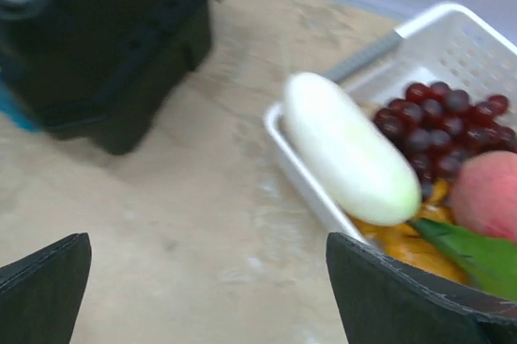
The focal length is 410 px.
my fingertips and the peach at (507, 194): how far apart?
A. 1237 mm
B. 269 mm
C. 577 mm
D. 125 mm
B. 269 mm
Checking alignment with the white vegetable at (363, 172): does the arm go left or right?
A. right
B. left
A. right
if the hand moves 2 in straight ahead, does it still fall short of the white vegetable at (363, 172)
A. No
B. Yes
B. Yes
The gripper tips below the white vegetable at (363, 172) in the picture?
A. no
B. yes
B. yes
